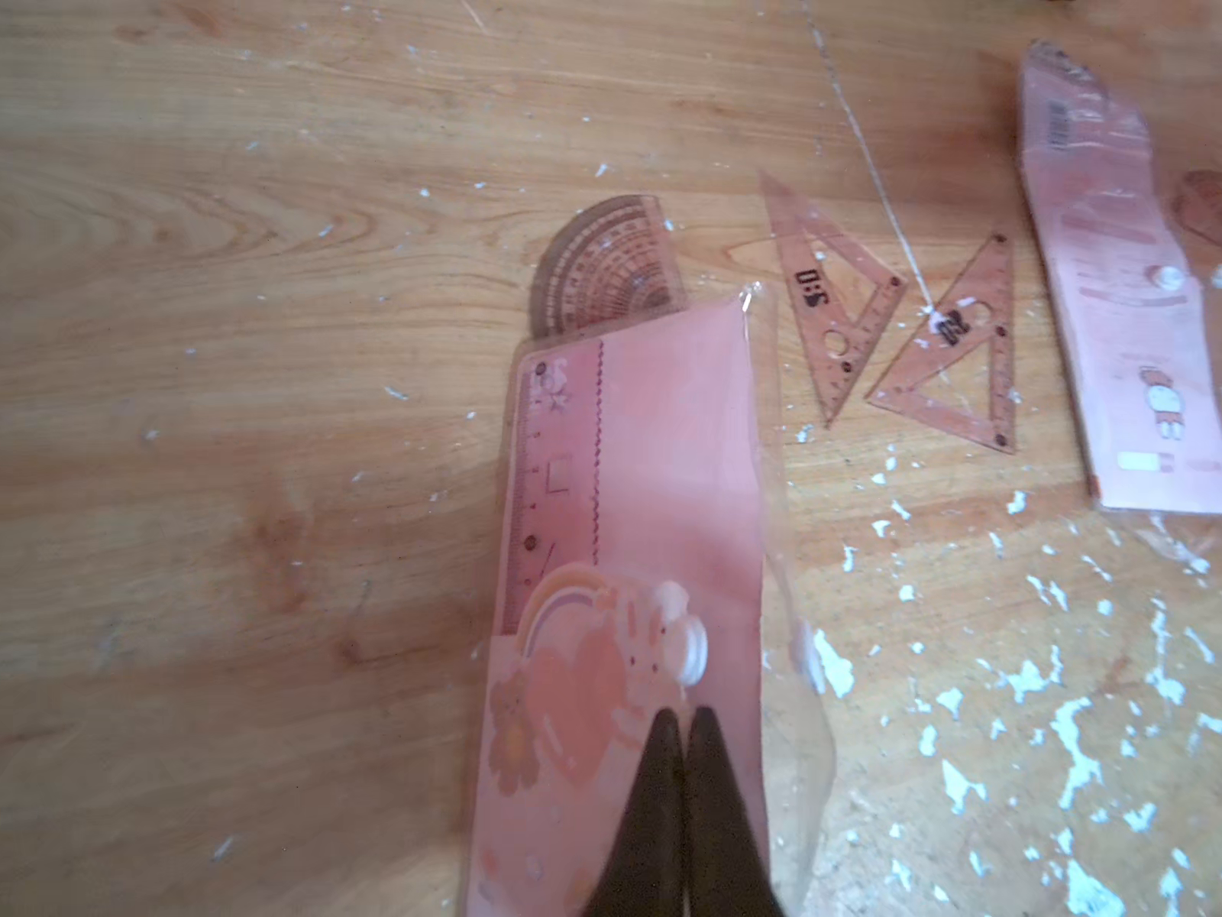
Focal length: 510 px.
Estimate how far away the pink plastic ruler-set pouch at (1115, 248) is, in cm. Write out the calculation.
Physical size ≈ 22.7 cm
Edges: (1074, 63), (1174, 511)
Size in pixels = √((1174 - 1074)² + (511 - 63)²) = 459 px
Depth = focal length × physical size / size in pixels = 510 × 22.7 / 459 = 25.2 cm
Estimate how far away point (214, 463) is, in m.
0.142
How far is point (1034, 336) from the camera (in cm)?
23.0
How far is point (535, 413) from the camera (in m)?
0.158
